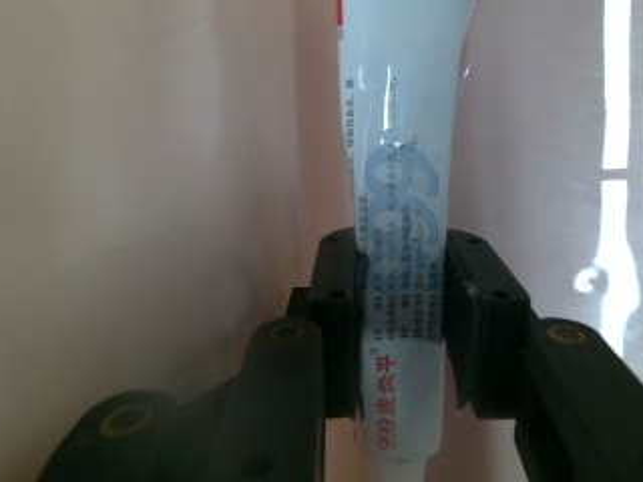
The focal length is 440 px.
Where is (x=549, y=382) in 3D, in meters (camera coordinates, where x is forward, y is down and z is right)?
(0.060, 0.020, 0.033)

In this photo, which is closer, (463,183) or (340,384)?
(340,384)

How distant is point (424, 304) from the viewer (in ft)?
0.30

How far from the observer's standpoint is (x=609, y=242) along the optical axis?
115mm

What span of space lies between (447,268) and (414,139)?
28mm

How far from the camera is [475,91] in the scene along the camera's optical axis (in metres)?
0.12

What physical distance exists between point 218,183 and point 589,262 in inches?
4.75

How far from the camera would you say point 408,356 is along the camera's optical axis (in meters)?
0.09

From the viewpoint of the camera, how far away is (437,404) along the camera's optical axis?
100mm

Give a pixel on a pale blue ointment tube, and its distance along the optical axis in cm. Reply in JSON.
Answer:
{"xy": [398, 231], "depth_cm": 9.0}

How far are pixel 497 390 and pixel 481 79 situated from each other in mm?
87

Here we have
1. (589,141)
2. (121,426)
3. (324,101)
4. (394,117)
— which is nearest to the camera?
(121,426)

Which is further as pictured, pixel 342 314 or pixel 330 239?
pixel 330 239

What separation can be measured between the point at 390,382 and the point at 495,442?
0.228 ft

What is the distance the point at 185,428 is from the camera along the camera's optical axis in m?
0.06

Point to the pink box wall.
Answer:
[117, 181]

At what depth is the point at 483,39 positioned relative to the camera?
4.62 inches

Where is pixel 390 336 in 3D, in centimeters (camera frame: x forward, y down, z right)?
(9.4, 2.1, 1.5)

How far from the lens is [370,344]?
0.09 metres
